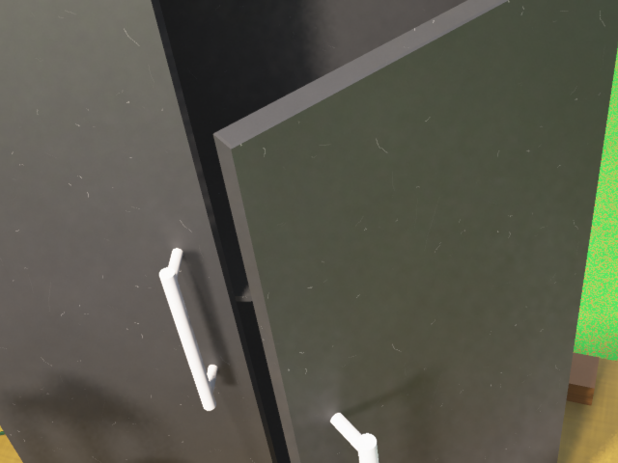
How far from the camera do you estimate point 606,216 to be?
6.681 feet

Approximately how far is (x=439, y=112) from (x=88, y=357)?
42.9 cm

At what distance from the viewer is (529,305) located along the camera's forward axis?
612 millimetres

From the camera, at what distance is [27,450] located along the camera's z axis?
86.6 centimetres

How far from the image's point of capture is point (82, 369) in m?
0.765

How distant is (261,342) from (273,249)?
2.027ft

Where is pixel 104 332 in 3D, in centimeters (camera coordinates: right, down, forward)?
(-16.5, 8.1, 72.6)

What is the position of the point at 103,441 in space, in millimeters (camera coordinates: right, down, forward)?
(-192, 197, 842)

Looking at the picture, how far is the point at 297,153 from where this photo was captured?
396 millimetres

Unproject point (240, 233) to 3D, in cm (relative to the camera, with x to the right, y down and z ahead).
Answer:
(-3.1, 0.1, 41.5)

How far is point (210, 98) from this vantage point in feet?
2.587

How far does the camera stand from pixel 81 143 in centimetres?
58.6

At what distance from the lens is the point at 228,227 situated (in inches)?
30.02

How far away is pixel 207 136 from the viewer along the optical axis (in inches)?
32.23

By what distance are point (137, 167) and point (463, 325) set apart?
23.7 cm
